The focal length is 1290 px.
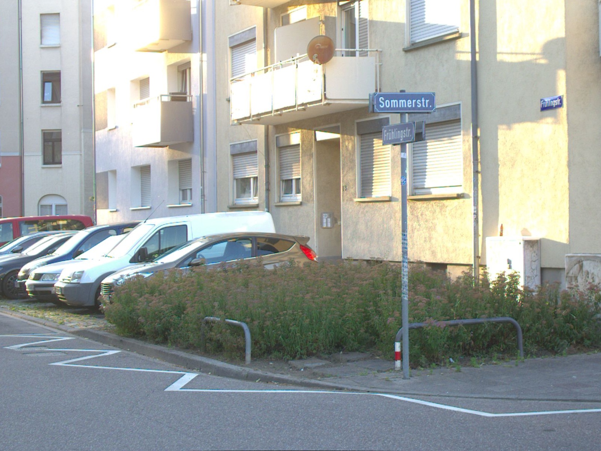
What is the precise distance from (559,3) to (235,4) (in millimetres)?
15056

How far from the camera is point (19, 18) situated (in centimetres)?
7471

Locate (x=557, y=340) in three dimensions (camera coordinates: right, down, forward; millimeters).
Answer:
(2986, 1330, 14994)

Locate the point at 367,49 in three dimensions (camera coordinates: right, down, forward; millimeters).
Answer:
(1324, -3460, 25468)

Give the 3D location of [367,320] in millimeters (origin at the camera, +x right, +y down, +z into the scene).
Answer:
(809, 1143, 15562)

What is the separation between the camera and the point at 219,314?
16.0m

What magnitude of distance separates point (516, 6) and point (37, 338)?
31.1ft

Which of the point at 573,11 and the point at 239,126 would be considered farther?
the point at 239,126

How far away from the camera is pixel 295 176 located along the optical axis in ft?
101

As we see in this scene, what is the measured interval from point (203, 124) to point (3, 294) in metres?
8.17

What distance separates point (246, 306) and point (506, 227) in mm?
7761

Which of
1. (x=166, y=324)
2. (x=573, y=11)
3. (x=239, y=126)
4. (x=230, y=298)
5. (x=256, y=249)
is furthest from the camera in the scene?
(x=239, y=126)

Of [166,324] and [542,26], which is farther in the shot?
[542,26]

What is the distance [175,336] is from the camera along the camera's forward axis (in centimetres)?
1720

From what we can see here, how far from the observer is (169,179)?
128 feet

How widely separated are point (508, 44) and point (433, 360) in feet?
29.9

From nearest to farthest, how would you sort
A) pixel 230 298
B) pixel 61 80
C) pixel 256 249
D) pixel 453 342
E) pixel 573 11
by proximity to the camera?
pixel 453 342 < pixel 230 298 < pixel 573 11 < pixel 256 249 < pixel 61 80

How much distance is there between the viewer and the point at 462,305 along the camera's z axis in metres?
15.3

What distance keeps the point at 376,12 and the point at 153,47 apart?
41.8 feet

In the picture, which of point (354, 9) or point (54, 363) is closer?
point (54, 363)

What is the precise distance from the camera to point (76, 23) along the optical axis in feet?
244

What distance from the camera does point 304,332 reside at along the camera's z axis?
14777mm

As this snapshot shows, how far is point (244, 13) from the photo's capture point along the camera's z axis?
109ft
